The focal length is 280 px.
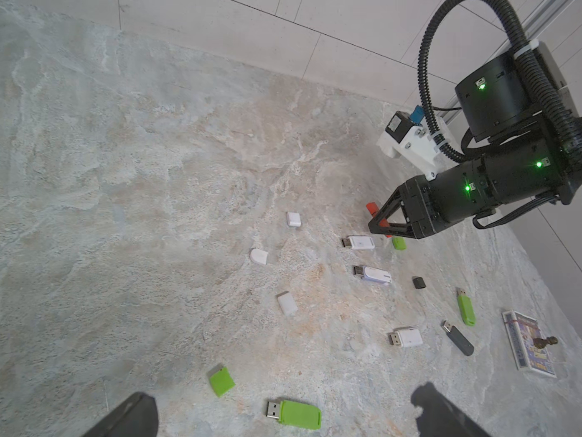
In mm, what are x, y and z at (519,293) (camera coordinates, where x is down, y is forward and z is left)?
(131, 510, -419)

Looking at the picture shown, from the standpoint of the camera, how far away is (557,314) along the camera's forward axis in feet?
1.74

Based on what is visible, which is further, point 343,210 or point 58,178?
point 343,210

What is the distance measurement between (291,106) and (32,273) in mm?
410

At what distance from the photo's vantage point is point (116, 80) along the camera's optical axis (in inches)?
14.24

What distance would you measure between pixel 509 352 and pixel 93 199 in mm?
584

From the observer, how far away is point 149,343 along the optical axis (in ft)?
0.75

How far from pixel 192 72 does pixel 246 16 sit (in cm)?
13.1

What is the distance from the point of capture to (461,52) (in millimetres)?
655

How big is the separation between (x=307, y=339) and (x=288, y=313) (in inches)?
1.28

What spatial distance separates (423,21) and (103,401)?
72.8cm

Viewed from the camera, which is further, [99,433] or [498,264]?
[498,264]

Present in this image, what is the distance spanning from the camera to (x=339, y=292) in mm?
340

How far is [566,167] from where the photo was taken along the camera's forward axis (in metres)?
0.26

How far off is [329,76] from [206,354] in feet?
1.78

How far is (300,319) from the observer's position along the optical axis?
0.30 metres

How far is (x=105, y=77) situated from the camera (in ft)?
1.17

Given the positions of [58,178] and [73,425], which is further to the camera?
[58,178]

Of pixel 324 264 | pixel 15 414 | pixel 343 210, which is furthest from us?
pixel 343 210

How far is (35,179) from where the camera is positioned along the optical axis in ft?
0.86

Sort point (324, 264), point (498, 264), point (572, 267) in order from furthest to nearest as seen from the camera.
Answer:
1. point (572, 267)
2. point (498, 264)
3. point (324, 264)

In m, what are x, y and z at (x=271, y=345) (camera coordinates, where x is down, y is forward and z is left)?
(0.120, 0.272, 0.020)

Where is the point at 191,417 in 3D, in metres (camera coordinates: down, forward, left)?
(0.151, 0.214, 0.081)
